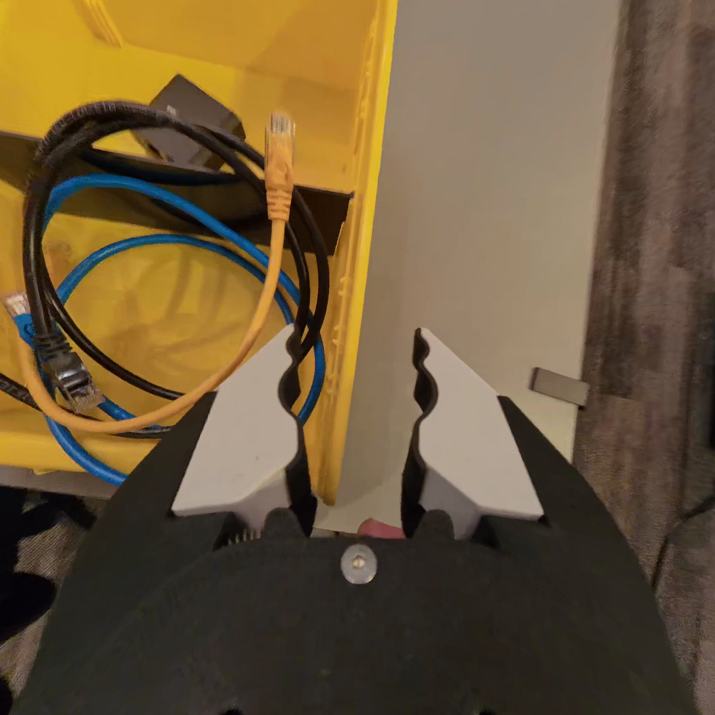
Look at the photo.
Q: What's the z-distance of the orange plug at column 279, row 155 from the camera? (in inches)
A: 4.9 in
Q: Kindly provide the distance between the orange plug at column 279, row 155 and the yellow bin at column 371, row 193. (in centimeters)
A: 4.2 cm
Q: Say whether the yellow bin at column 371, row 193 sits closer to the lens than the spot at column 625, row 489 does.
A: yes
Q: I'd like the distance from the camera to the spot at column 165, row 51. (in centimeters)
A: 21.5 cm
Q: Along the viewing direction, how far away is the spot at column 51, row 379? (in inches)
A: 5.6 in
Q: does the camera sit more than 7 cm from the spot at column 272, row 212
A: yes
